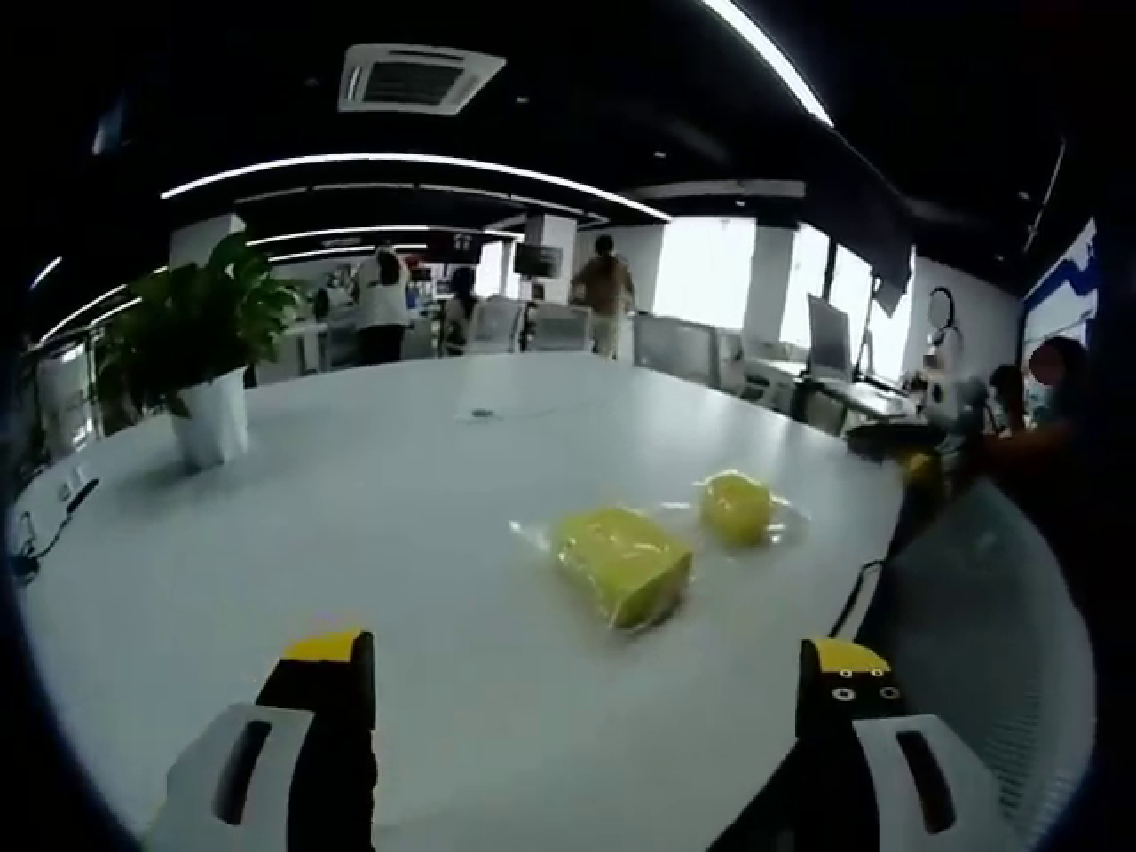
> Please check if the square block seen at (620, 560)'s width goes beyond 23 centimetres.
no
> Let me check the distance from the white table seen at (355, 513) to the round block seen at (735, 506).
approximately 37.2 centimetres
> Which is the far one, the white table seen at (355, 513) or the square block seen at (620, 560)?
the white table
